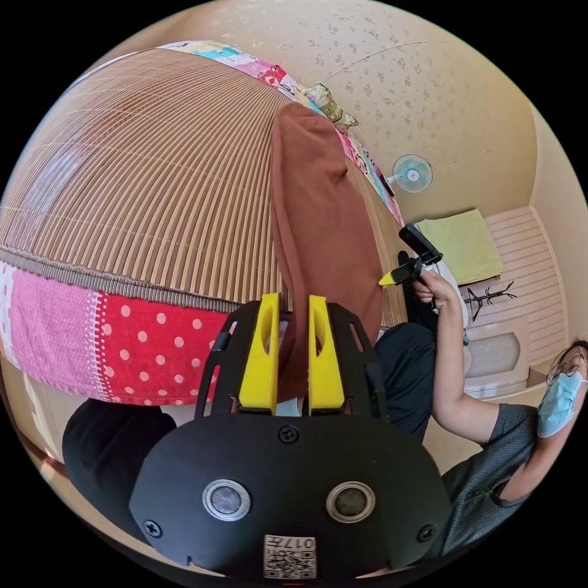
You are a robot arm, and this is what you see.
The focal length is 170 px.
Input: Could you figure out which of point <226, 202> and point <384, 348> is farther away?
Output: Point <384, 348>
Input: Which is further into the scene, point <235, 274> or point <168, 252>?
Output: Point <235, 274>
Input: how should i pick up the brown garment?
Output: pinch a fold or edge of the fabric firmly and lift it slowly so it doesn't slip or bunch up.
Input: Are the camera and point <189, 233> separated by more than 6.4 centimetres?
Output: Yes
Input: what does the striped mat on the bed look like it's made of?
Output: bamboo or wood strips
Input: Which of the small fan at <412, 173> and point <391, 336> is at the greater distance from the camera?
Output: The small fan at <412, 173>
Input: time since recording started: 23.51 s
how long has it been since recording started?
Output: 23.51 s
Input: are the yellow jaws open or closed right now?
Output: open, with a gap between them
